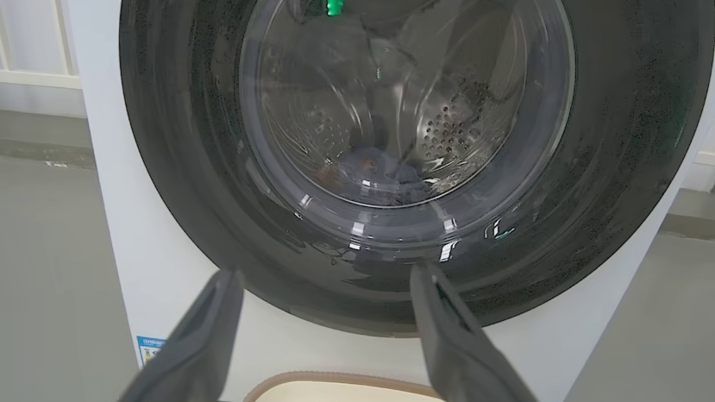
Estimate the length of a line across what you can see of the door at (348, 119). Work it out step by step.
Physical span ≈ 45.1 cm
Edges: (130, 119), (699, 119)
Span in the image = 699 - 130 = 569 px
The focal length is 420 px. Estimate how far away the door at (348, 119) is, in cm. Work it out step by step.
Depth = focal length * physical span / span in the image = 420 * 45.1 / 569 = 33.3 cm
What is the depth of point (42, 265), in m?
0.797
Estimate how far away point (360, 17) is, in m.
0.350
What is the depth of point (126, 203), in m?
0.426
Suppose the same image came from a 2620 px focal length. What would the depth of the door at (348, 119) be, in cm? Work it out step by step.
Depth = focal length * physical span / span in the image = 2620 * 45.1 / 569 = 207.7 cm
